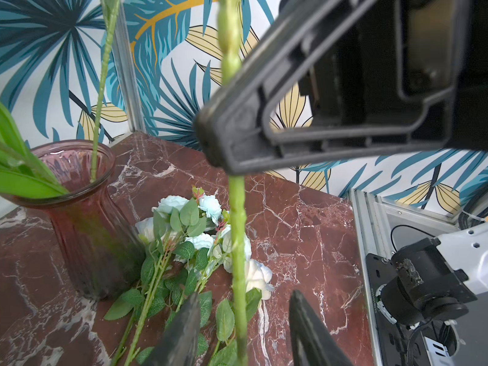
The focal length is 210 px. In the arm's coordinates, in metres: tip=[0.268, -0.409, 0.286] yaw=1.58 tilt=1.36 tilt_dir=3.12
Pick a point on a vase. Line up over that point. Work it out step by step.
Vase: at (99, 242)
Where the gripper would land: (244, 298)
Error right in the picture ≈ -0.166 m
Error up in the picture ≈ 0.117 m
Picture right, in the arm's axes = (cos(yaw), sin(yaw)) = (cos(1.58), sin(1.58)) = (-0.009, 1.000)
Picture up, in the arm's axes = (-sin(yaw), cos(yaw)) = (-1.000, -0.009)
Move = error right * picture right + error up * picture up = -0.166 * (-0.009, 1.000) + 0.117 * (-1.000, -0.009) = (-0.116, -0.167) m
New position = tip + move = (0.268, -0.409) + (-0.116, -0.167) = (0.152, -0.576) m
Length of the move = sqrt((-0.116)^2 + (-0.167)^2) = 0.203 m
Lined up to begin with (within 0.02 m)? 0.203 >= 0.02, so no
